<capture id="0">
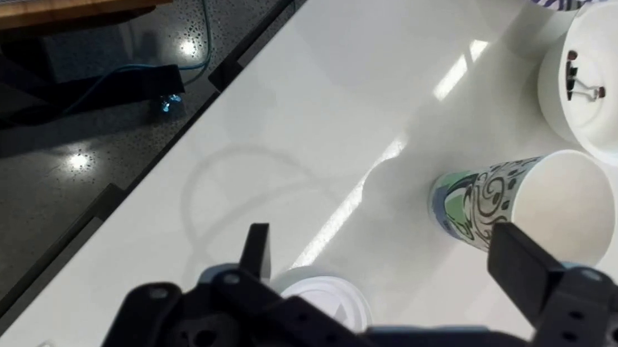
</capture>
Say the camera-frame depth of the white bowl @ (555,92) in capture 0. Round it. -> Approx. 33 centimetres.
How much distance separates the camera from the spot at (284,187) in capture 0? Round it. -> Approx. 32 centimetres.
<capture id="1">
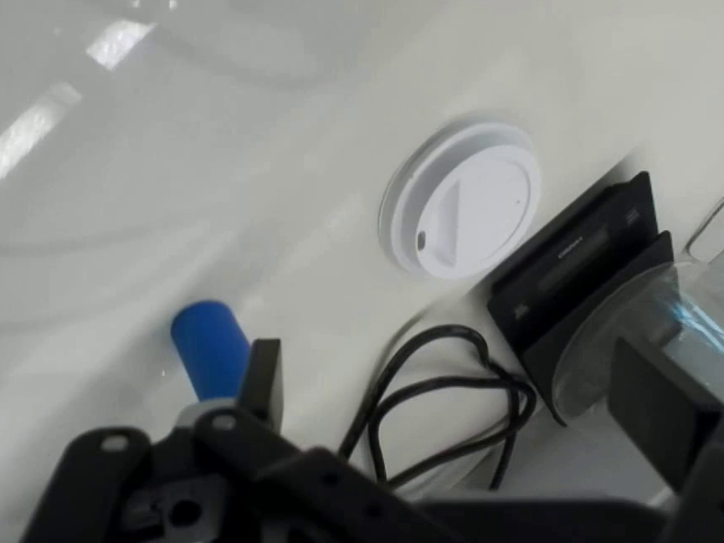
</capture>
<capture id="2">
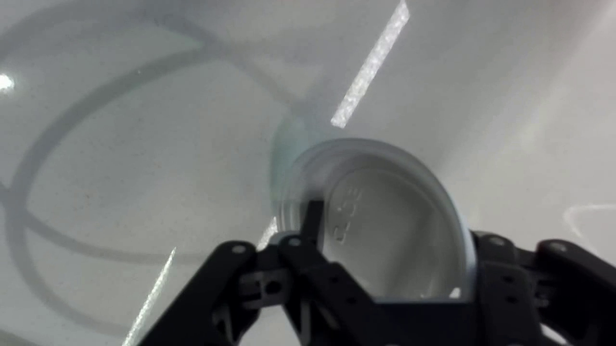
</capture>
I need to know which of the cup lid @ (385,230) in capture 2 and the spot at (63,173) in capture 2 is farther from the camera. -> The cup lid @ (385,230) in capture 2.
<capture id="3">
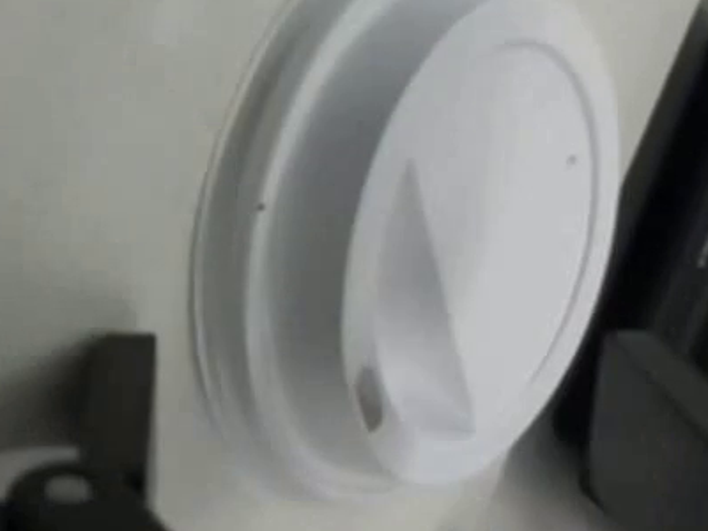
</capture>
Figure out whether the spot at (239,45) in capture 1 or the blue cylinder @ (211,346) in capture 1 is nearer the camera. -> The spot at (239,45) in capture 1.
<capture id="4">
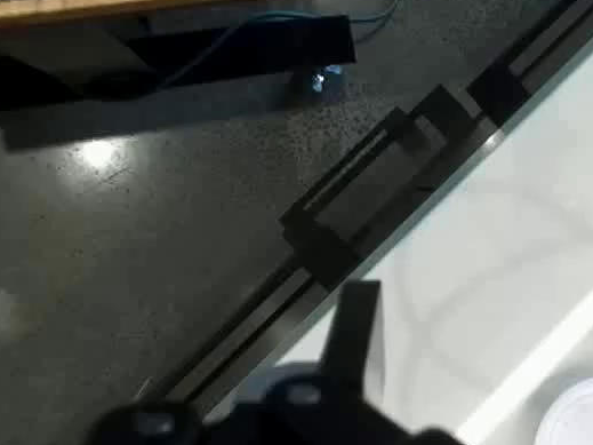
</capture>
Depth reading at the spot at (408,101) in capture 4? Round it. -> Approx. 135 centimetres.
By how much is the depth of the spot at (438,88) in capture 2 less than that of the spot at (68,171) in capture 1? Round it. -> 4 centimetres.
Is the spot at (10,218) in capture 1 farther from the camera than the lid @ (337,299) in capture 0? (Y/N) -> N.
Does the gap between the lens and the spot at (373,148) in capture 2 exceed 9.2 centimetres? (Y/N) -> Y.
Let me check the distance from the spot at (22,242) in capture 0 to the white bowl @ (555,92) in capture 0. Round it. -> Approx. 118 centimetres.
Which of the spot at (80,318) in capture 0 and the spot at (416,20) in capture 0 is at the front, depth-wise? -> The spot at (80,318) in capture 0.
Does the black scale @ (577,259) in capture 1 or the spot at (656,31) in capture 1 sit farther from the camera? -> The black scale @ (577,259) in capture 1.
